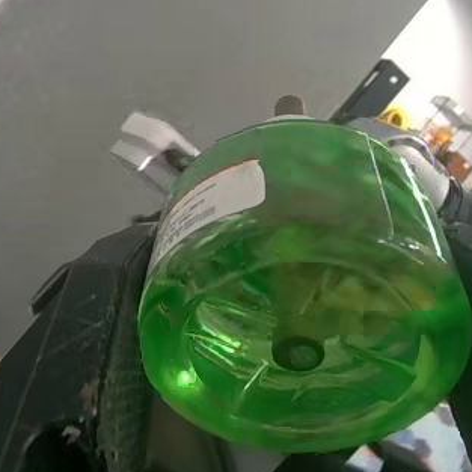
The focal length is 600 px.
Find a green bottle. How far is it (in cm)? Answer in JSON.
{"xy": [305, 309], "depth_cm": 7.5}
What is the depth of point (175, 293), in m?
0.07
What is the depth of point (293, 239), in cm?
7.1
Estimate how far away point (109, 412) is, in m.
0.06
